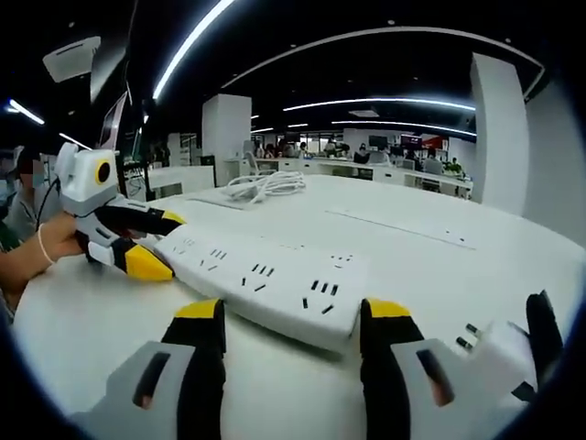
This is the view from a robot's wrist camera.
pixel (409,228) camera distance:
27.7 cm.
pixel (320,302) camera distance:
11.1 cm.
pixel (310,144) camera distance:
523.1 cm.
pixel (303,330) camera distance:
10.0 cm.
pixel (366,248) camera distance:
22.1 cm.
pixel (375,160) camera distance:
291.7 cm.
